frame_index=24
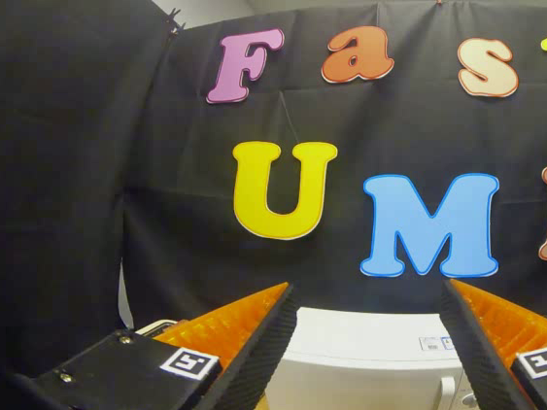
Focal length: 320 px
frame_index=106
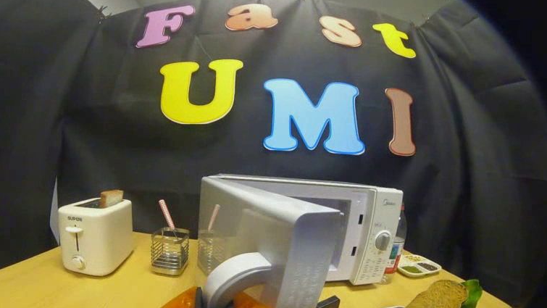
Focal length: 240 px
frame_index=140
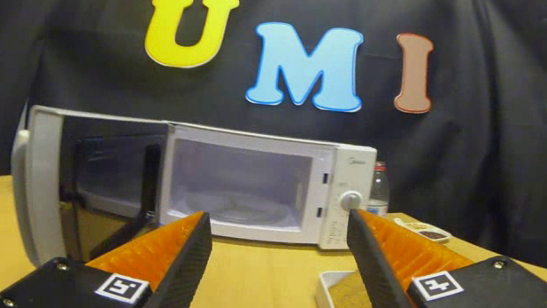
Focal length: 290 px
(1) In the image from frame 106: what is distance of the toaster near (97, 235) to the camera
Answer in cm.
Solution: It's about 34.1 centimetres away.
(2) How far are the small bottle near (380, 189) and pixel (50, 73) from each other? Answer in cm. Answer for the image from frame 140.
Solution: Roughly 112.2 centimetres.
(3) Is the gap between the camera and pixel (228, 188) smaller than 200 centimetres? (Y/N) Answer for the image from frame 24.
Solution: Y
